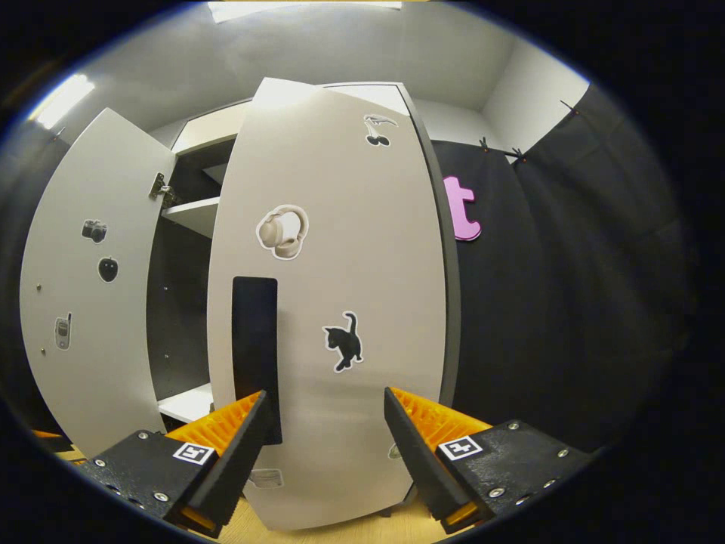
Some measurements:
1. depth of pixel (448, 145)
a: 93.4 cm b: 172.6 cm c: 50.6 cm
a
2. pixel (418, 381) further from lens than pixel (430, 186)
a: No b: Yes
a
3. Pixel (505, 287) is it farther from camera than pixel (140, 344)?
a: Yes b: No
a
4. How far is pixel (492, 353) from where the picture was taken?
a: 312.5 cm b: 70.8 cm c: 656.6 cm d: 148.8 cm
b
5. What is the distance between the camera and pixel (406, 112)?
a: 21.4 cm b: 8.3 cm c: 34.4 cm d: 13.4 cm
c
